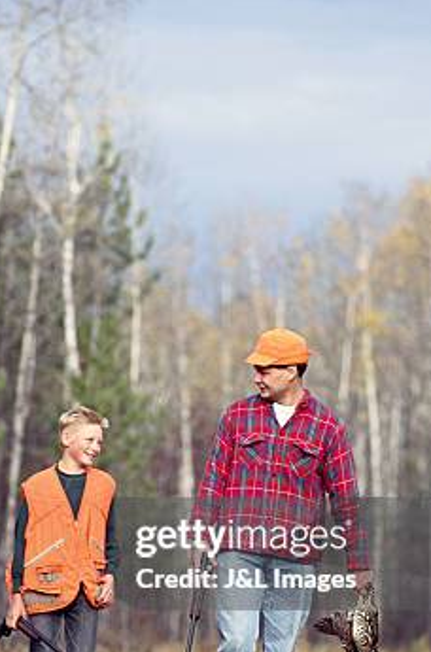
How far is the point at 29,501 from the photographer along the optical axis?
57.4ft

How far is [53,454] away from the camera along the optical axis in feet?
209

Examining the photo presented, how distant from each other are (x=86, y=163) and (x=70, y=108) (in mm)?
2747

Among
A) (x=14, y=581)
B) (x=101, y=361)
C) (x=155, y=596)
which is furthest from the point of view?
(x=101, y=361)

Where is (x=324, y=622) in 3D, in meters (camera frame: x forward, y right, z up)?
(18.44, 0.56, -1.52)

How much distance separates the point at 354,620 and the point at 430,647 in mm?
38242

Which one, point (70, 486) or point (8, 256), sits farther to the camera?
point (8, 256)

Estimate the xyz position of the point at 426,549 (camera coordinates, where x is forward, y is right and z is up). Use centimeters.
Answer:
(6821, 398, -421)

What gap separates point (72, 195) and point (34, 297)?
3.39m

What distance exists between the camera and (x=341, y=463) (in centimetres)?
1779

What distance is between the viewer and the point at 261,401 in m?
17.9

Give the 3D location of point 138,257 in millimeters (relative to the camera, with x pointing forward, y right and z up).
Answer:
(71491, -1515, 1347)

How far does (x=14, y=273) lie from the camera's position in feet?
233

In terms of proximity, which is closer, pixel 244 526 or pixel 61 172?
pixel 244 526

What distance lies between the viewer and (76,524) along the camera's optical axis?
17.5m

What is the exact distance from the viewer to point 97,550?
17.5m

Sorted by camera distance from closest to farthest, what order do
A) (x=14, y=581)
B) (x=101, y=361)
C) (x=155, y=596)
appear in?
1. (x=14, y=581)
2. (x=155, y=596)
3. (x=101, y=361)

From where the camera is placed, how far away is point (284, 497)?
58.1ft

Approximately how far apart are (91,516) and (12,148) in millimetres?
45570

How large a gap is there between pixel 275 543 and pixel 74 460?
1063 millimetres

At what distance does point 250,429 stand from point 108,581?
1.02 meters

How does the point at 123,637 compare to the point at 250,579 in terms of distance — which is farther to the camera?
the point at 123,637

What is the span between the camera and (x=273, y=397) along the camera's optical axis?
58.4 feet
